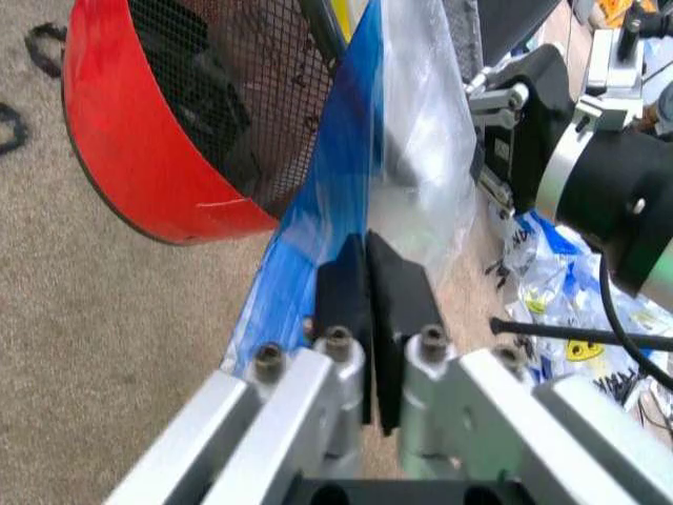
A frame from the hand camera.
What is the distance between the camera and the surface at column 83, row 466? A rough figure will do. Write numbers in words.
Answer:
Three hundred seventeen millimetres.
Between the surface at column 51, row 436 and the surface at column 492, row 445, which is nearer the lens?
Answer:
The surface at column 492, row 445.
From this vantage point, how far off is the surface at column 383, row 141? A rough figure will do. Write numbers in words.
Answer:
One hundred thirty-two millimetres.
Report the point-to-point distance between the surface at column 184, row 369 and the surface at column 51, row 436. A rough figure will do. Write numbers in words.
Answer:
One hundred twenty-two millimetres.
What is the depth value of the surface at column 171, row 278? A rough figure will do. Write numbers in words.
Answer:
Four hundred eighteen millimetres.
